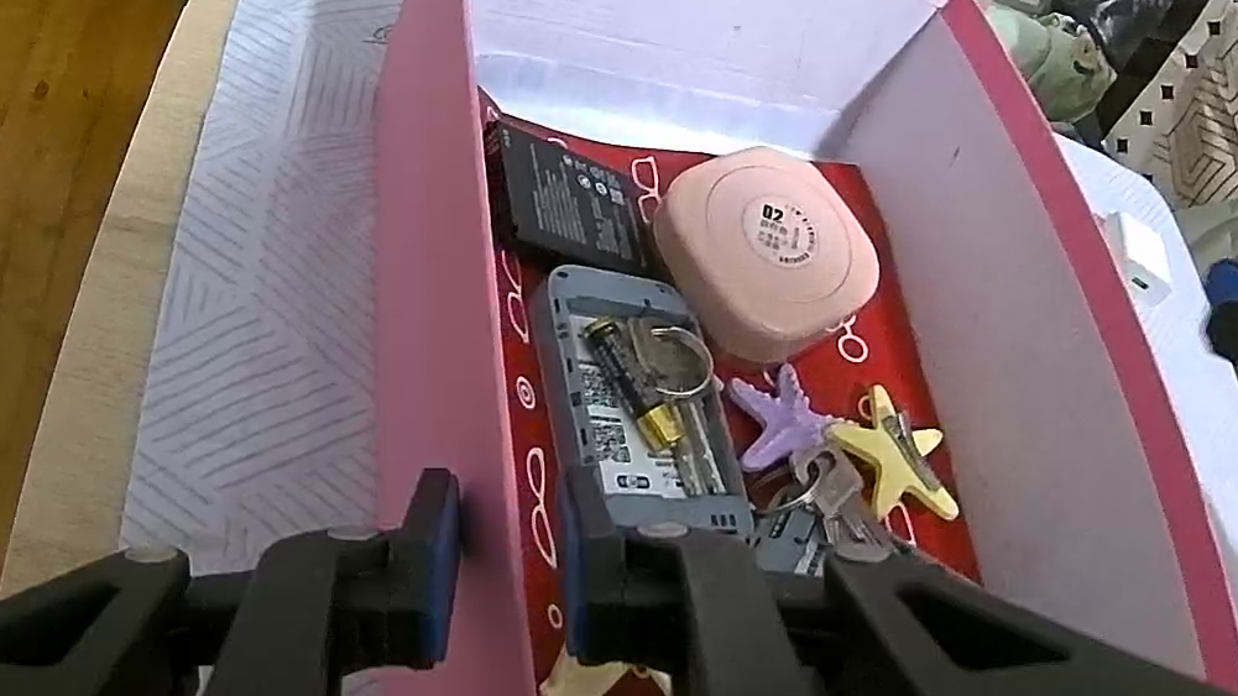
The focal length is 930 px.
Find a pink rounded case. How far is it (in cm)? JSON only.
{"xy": [764, 251], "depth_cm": 30.5}
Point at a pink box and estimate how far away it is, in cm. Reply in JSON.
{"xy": [612, 5], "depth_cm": 32.0}
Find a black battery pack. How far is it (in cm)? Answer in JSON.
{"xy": [558, 205], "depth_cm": 30.0}
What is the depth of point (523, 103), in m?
0.348
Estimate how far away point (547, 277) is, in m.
0.281
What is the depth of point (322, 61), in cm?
33.7
